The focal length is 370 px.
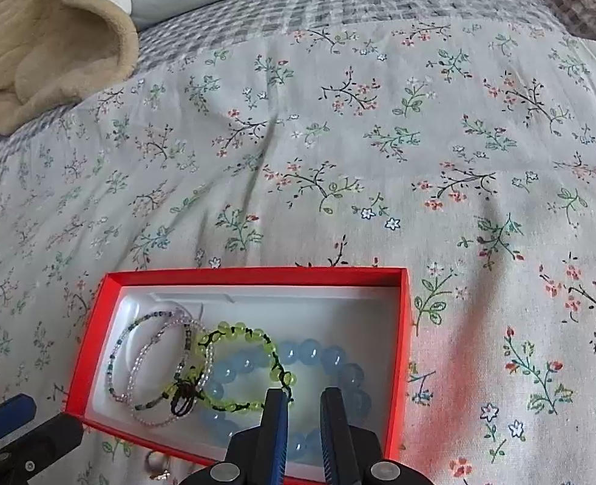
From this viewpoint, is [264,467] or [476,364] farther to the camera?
[476,364]

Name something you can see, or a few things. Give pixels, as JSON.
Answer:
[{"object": "green bead bracelet", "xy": [243, 357]}, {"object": "ring", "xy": [159, 465]}, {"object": "red box", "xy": [397, 339]}, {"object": "beige jacket", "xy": [0, 41]}, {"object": "pale blue bead bracelet", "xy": [340, 369]}]

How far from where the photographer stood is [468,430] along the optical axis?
15.2 cm

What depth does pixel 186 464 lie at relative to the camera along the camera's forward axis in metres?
0.189

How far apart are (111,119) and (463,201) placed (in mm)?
419

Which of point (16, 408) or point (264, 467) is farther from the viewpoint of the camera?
point (16, 408)

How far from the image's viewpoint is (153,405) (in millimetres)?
171

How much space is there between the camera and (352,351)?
15.5 cm

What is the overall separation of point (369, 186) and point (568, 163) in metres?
0.166

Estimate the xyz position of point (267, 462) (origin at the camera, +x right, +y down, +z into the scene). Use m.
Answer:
(-0.007, 0.050, 0.076)

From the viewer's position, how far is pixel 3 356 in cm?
28.5

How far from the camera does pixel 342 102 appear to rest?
0.334 meters

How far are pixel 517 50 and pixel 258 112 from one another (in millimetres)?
264

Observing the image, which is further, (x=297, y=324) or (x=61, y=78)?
(x=61, y=78)

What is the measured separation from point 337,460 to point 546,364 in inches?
5.89

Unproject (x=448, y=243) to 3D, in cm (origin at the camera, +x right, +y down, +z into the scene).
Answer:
(9.1, -0.2, 21.6)

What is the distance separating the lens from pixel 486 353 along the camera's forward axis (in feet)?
0.561

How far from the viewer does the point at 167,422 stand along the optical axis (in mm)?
156
